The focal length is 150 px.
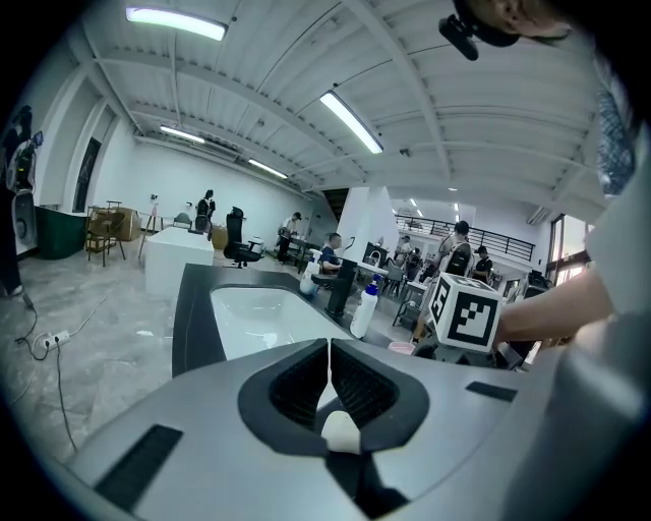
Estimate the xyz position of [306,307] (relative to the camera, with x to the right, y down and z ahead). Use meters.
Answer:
(-0.076, 0.147, 0.515)

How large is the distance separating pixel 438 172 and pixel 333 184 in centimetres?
260.6

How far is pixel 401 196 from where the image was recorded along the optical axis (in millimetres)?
3378

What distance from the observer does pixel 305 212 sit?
4871mm

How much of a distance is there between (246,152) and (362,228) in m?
3.740

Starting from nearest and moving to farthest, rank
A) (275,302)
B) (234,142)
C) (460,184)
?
(275,302), (460,184), (234,142)

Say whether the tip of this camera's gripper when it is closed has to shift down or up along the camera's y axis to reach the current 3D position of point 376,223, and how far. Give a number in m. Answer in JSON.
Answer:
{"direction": "up", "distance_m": 1.019}

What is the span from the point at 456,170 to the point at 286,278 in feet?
10.581

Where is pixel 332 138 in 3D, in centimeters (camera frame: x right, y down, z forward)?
(5.9, -234.7, 240.6)

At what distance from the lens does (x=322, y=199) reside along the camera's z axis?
15.387ft

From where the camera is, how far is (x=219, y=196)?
11.699ft

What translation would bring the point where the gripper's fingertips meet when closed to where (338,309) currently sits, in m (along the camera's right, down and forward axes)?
(0.022, 0.092, 0.375)

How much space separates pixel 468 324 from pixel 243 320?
532mm

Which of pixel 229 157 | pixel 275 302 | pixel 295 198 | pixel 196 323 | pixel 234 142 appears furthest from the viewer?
pixel 295 198

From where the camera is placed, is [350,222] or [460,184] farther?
[350,222]

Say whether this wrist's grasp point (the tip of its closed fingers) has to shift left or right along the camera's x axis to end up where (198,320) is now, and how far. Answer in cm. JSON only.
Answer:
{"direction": "left", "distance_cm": 26.8}

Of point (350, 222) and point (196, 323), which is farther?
point (350, 222)

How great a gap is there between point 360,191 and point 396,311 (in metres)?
2.844

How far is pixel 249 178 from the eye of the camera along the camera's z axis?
12.699ft

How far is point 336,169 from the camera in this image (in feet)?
11.561

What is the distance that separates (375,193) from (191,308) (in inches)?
144.17

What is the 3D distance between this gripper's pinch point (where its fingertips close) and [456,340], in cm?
12.8

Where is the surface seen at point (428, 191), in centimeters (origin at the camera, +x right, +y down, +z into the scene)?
(215.8, -158.5, 282.3)

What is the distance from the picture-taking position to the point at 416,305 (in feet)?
7.770

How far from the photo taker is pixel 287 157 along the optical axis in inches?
137.16

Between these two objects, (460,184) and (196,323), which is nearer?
(196,323)

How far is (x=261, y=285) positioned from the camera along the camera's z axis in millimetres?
548
